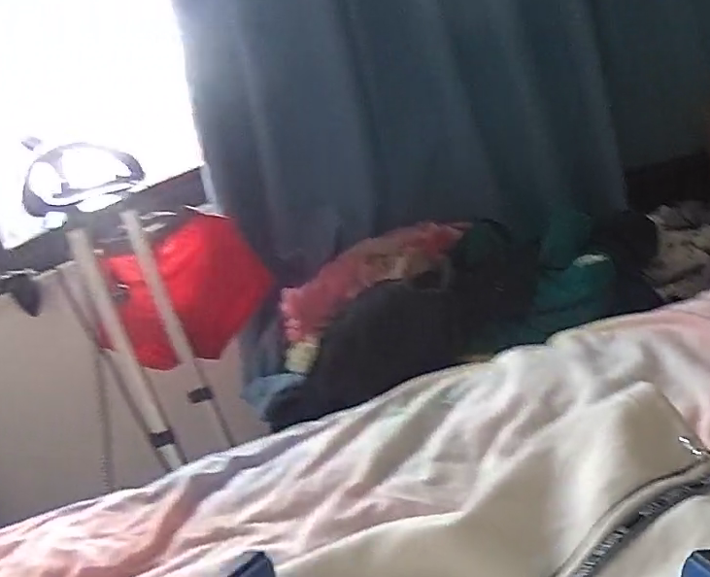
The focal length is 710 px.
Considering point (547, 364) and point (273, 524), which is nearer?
point (273, 524)

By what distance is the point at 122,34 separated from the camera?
1703 mm

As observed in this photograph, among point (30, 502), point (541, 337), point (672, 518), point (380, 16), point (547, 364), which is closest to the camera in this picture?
point (672, 518)

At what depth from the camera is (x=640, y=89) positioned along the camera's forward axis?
158.0 cm

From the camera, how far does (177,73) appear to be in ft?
5.65

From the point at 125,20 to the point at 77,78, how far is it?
0.19m

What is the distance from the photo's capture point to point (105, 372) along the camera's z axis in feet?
5.80

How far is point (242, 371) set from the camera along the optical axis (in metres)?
1.59

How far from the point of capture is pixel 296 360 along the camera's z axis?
1.44 m

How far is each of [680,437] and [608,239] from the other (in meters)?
0.86

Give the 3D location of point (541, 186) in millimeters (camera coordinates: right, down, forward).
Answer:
(420, -241, 1617)

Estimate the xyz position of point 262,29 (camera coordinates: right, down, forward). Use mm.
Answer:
(-217, -571, 1526)

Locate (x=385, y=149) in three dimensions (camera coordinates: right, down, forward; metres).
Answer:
(0.062, -0.312, 1.607)

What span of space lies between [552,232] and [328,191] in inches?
20.73

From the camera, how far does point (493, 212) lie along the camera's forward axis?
1634mm

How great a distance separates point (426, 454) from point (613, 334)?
0.767 ft

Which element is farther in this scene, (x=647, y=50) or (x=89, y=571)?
(x=647, y=50)

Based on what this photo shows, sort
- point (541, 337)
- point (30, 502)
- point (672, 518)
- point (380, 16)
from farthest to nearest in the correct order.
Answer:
point (30, 502) > point (380, 16) > point (541, 337) > point (672, 518)

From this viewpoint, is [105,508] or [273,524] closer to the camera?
[273,524]

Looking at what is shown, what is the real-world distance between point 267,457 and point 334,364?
532mm

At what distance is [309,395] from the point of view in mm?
1262

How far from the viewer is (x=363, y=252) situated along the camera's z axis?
4.989 feet

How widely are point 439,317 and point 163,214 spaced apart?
0.62 meters
